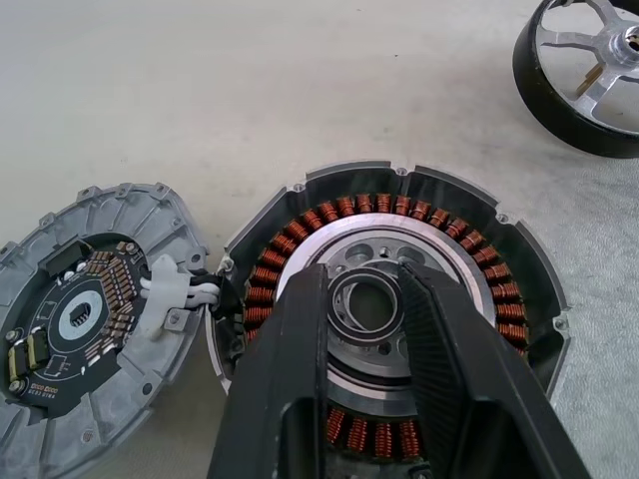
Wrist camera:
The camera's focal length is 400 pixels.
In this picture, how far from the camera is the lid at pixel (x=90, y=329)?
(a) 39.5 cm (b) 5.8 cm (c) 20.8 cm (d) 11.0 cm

d

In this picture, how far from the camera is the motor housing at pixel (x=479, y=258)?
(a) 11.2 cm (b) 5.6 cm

a

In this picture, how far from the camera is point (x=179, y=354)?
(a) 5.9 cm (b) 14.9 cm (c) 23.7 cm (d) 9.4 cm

d

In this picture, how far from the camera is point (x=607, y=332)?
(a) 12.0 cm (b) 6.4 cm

a

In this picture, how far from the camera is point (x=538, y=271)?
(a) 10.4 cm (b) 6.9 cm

a

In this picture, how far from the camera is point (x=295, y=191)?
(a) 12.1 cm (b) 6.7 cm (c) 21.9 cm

a

